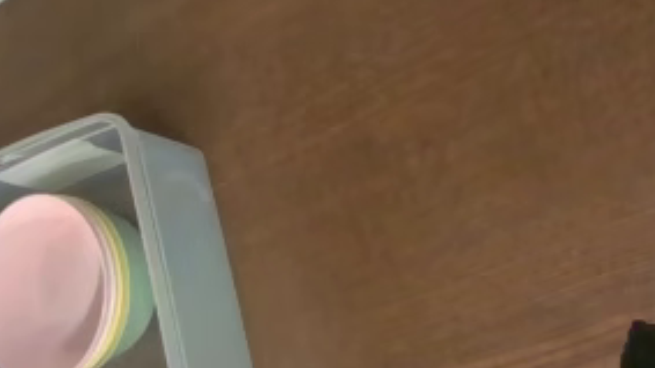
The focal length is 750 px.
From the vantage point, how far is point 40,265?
0.49 metres

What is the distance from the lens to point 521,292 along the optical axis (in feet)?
1.38

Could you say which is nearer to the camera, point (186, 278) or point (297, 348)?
point (186, 278)

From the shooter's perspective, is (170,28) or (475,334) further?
(170,28)

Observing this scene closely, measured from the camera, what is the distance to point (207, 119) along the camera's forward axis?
1.674 feet

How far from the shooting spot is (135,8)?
1.784 ft

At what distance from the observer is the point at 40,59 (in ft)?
1.91

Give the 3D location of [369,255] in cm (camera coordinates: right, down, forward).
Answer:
(2.3, 4.1, 45.7)

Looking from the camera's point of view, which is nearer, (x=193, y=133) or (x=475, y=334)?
(x=475, y=334)

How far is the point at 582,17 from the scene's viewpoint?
41.4cm

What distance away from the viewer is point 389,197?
1.487 feet

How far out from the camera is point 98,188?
1.684 ft

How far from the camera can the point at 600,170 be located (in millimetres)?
408

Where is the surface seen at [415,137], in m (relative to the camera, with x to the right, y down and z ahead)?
(0.050, -0.028, 0.449)

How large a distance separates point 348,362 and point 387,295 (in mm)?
46

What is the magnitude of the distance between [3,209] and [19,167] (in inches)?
2.43

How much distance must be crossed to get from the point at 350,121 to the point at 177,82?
13.7cm

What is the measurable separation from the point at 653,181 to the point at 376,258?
0.497 feet

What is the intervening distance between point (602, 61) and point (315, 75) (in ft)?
0.54

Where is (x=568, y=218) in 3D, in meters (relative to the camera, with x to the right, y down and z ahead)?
(0.122, 0.016, 0.413)

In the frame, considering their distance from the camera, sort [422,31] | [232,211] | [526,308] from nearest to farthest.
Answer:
1. [526,308]
2. [422,31]
3. [232,211]

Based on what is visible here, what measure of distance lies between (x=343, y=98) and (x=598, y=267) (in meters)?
0.17

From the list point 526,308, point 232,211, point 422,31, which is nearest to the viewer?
point 526,308
